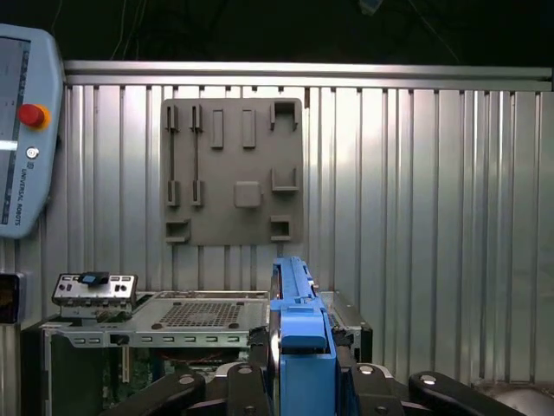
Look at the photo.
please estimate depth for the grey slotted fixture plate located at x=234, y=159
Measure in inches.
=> 20.0
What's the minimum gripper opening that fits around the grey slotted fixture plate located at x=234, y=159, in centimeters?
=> 20.5
